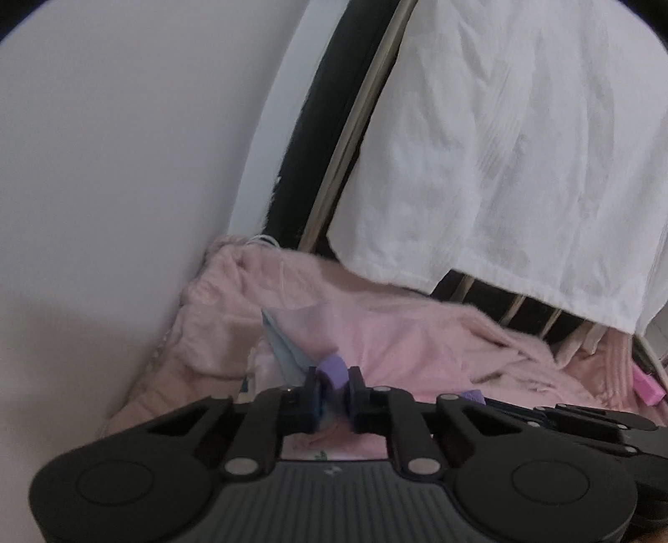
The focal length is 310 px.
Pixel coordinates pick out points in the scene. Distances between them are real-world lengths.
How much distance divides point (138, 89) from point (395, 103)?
0.256m

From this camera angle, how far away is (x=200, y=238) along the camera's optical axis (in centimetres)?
32.4

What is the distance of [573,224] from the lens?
0.371 metres

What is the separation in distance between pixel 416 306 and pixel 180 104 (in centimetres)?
33.5

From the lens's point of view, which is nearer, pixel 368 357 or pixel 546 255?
pixel 368 357

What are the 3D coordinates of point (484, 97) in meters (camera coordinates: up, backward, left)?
(0.225, -0.256, -0.162)

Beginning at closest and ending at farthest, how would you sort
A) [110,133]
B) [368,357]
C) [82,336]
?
[110,133] < [82,336] < [368,357]

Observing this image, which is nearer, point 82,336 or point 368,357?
point 82,336

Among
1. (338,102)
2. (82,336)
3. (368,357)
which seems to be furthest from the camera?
(338,102)

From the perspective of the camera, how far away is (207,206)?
31.3 centimetres

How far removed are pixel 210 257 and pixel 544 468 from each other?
0.364m

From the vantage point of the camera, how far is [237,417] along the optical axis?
8.8 cm

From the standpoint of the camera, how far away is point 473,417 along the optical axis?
82mm

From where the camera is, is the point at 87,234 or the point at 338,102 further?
the point at 338,102

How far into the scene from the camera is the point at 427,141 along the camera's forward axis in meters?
0.282

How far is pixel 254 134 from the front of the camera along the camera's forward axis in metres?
0.405

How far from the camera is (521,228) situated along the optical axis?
1.210 ft

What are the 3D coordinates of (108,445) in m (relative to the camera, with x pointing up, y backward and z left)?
(-0.034, -0.056, 0.055)

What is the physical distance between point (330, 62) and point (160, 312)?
41.3cm

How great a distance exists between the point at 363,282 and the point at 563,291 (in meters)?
0.347

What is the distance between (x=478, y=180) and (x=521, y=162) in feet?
0.264

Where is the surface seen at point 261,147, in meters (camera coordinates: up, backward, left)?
(0.240, -0.425, 0.112)

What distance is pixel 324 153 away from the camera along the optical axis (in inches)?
16.35
